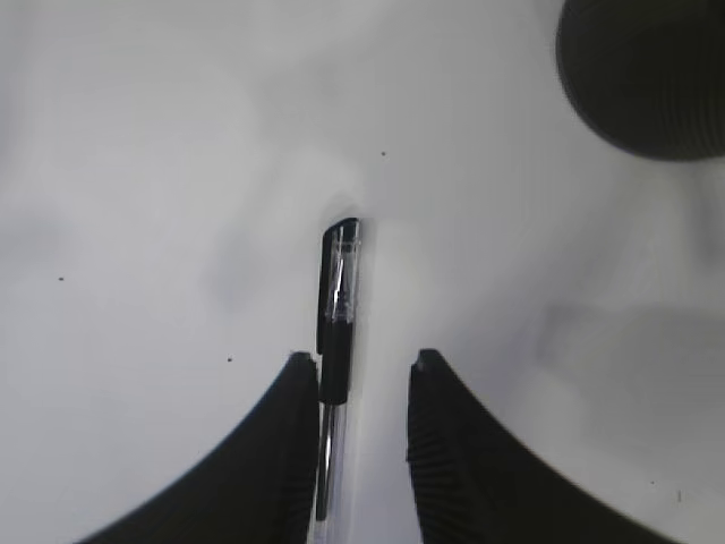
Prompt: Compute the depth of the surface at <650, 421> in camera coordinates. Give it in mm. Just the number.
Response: 196

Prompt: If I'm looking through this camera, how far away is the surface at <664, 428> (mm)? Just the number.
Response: 196

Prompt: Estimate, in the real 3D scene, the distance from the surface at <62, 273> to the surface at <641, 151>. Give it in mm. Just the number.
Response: 218

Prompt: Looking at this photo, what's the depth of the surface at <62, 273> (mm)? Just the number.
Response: 219

